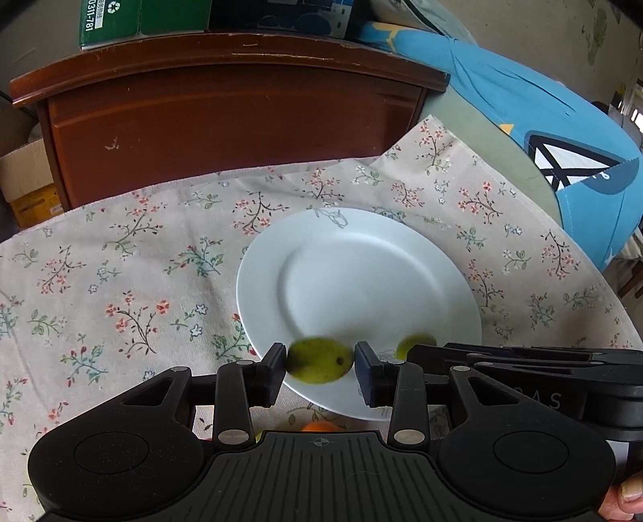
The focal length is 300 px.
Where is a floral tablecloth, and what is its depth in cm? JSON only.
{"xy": [120, 281], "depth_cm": 20.2}
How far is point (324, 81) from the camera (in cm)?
26.5
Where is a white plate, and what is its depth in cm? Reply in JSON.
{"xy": [361, 257], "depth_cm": 26.8}
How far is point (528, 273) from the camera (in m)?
0.286
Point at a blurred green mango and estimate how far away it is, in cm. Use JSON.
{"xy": [319, 360], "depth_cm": 13.8}
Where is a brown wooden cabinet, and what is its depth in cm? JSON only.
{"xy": [225, 108], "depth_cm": 24.4}
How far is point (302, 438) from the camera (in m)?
0.061
